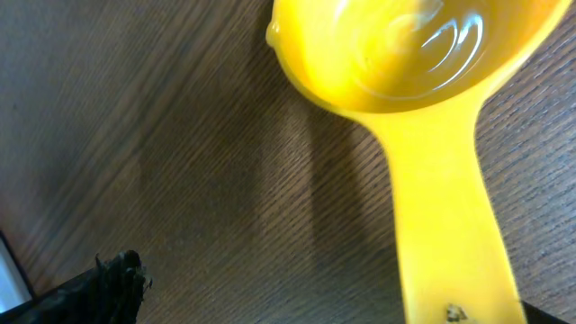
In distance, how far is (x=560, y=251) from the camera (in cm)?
8.2

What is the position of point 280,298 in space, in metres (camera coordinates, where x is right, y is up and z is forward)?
(-0.002, -0.057, 0.121)

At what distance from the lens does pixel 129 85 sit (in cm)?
14.9

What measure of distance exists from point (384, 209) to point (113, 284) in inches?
3.39

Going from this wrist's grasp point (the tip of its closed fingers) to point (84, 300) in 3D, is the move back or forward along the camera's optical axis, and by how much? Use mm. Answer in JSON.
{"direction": "back", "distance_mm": 26}

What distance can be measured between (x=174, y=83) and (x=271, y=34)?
0.181 ft

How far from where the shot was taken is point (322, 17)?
100 mm

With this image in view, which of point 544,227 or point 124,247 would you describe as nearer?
point 544,227

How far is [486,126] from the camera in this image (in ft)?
0.286

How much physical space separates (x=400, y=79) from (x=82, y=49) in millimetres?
170

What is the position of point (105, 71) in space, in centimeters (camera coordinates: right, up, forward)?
(-9.7, 4.8, 15.6)

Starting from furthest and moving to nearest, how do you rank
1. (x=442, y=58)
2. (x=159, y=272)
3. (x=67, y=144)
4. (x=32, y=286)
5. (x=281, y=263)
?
(x=32, y=286), (x=67, y=144), (x=159, y=272), (x=281, y=263), (x=442, y=58)

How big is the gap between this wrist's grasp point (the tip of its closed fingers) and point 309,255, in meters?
0.022

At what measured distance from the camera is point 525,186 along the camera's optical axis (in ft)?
0.277

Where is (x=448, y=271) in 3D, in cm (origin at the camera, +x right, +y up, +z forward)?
(4.1, -2.7, 7.2)

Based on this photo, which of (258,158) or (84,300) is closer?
(84,300)

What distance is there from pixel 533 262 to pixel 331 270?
2.44 inches

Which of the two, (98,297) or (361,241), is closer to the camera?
(98,297)

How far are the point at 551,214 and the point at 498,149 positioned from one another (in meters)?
0.023

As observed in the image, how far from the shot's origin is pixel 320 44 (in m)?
0.100

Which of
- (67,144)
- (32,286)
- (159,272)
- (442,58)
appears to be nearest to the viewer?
(442,58)

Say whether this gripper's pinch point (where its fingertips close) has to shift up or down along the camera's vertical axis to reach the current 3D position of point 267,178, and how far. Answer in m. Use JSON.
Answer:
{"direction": "up", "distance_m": 0.028}

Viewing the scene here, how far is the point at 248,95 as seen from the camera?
12.0 cm

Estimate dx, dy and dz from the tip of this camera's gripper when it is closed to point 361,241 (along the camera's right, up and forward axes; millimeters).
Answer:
(28, 6, 11)

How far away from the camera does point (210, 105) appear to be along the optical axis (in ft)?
0.422

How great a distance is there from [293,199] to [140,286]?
0.060m

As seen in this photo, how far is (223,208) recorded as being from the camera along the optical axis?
129 millimetres
